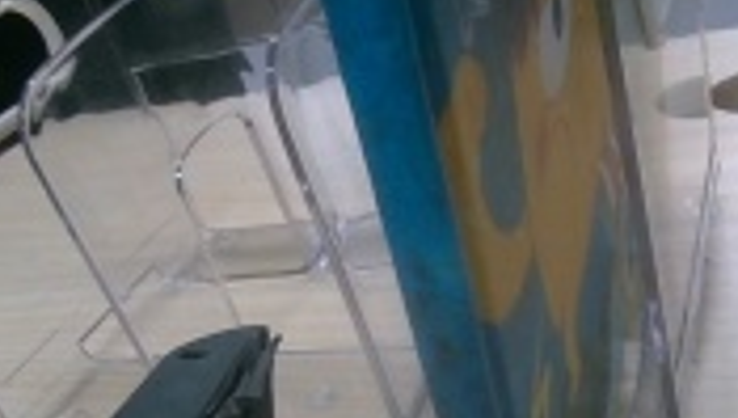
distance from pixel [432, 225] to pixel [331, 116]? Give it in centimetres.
The distance is about 14.9 cm.

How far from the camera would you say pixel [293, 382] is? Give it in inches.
Roughly 12.3 in.

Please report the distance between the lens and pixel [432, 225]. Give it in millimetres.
Maybe 87 mm.

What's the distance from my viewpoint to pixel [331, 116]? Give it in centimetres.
Around 23.3 cm.

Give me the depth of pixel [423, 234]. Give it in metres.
Close to 0.087 m.

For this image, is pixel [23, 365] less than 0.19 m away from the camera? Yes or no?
no

